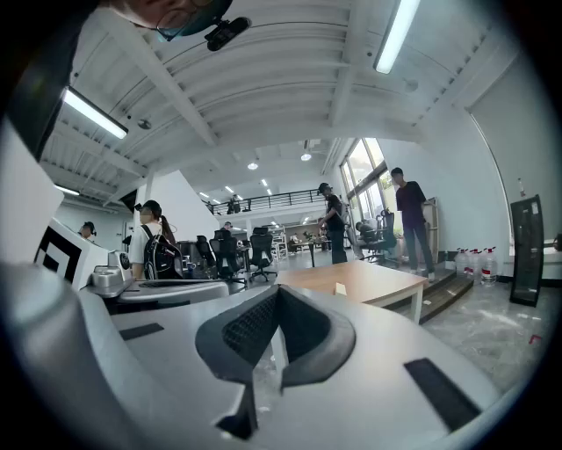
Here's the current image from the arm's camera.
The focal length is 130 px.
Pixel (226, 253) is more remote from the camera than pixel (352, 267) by 1.03m.
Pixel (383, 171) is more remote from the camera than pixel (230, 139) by 1.58m.
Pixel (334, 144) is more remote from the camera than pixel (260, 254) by 2.25m.
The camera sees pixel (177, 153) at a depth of 1.87m.
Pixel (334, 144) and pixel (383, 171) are 2.53m apart.
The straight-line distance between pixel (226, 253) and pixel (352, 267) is 2.01m.
